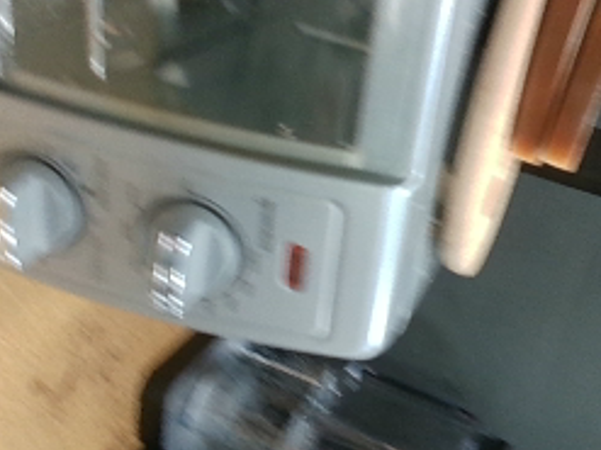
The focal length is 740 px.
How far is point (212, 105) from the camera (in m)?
0.26
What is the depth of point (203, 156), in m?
0.26
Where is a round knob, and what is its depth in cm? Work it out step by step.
Position in the image: (32, 205)
Edges: (7, 167), (48, 255)
Apparent size = √((48 - 7)² + (255 - 167)²) = 97 px
Physical size ≈ 3.7 cm
Distance from the camera = focal length × physical size / apparent size = 740 × 3.7 / 97 = 28.2 cm
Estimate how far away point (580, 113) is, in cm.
27.4
